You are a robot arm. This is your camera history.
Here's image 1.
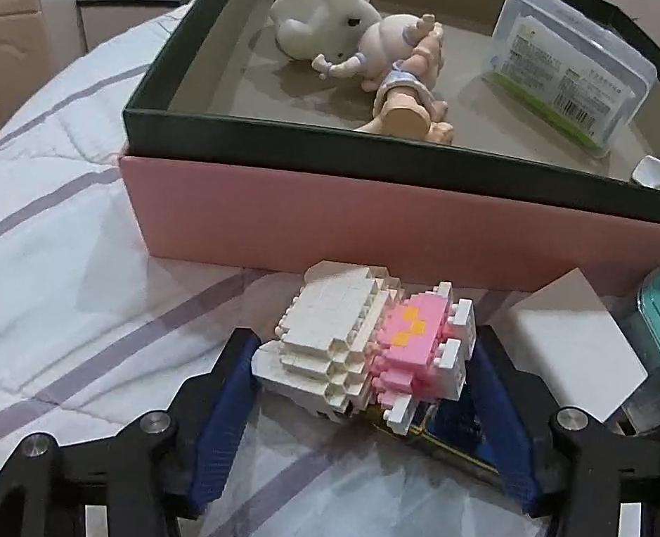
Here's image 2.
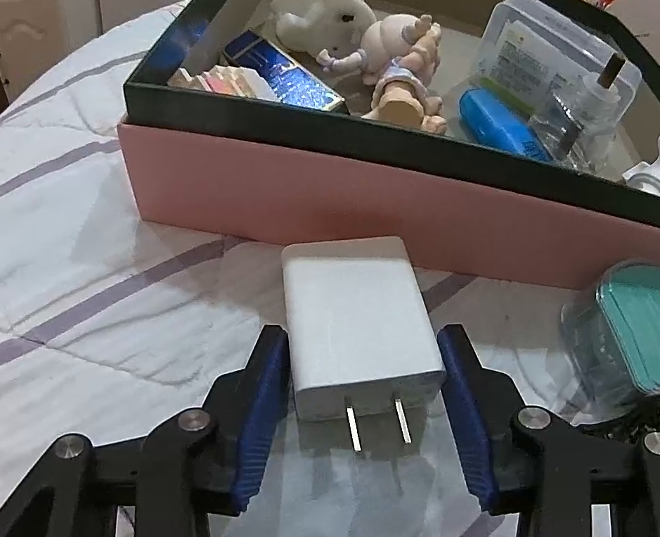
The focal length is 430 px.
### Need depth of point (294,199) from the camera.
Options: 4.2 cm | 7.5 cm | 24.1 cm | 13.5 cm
13.5 cm

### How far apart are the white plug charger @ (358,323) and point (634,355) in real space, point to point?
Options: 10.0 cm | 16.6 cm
10.0 cm

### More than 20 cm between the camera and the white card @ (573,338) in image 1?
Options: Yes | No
No

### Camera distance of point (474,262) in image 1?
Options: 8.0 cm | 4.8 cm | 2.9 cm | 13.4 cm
13.4 cm

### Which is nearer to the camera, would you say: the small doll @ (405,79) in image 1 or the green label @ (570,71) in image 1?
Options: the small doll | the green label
the small doll

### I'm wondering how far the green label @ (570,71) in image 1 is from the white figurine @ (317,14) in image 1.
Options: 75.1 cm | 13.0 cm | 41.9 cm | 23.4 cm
13.0 cm

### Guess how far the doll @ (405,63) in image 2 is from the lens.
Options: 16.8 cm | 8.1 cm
16.8 cm

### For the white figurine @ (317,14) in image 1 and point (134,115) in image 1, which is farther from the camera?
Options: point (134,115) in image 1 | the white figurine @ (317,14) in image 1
the white figurine @ (317,14) in image 1

